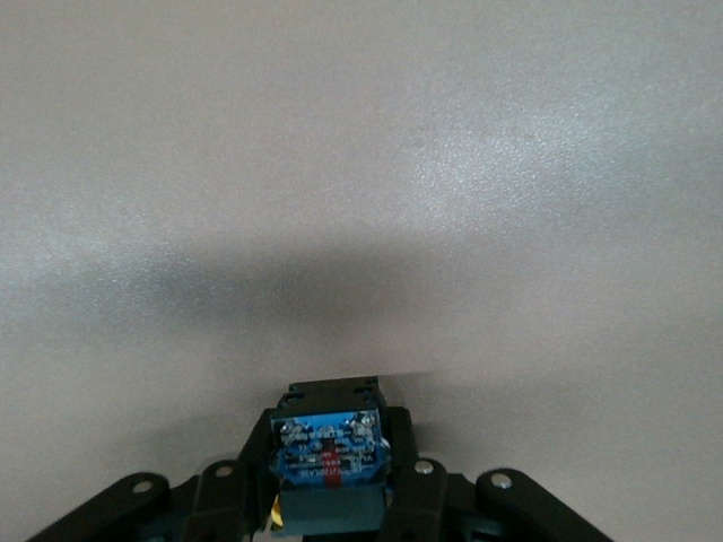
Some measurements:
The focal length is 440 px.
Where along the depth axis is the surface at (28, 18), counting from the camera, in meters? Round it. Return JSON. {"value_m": 0.15}
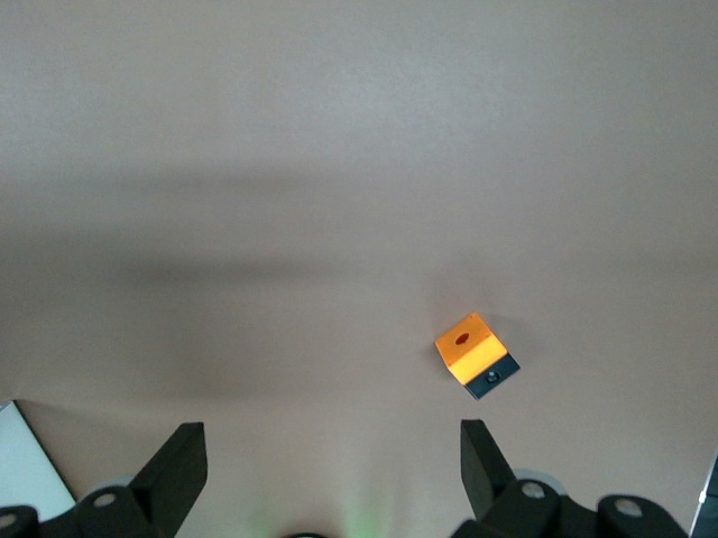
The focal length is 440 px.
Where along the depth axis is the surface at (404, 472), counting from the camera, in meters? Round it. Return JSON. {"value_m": 0.68}
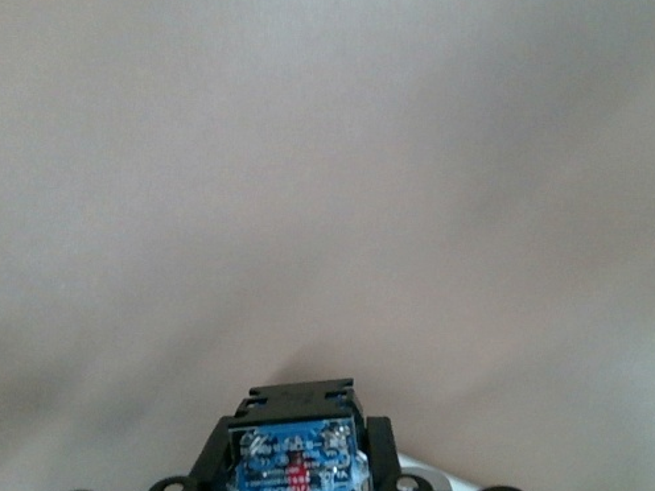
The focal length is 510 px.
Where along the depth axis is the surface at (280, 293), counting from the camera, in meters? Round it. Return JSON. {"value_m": 0.40}
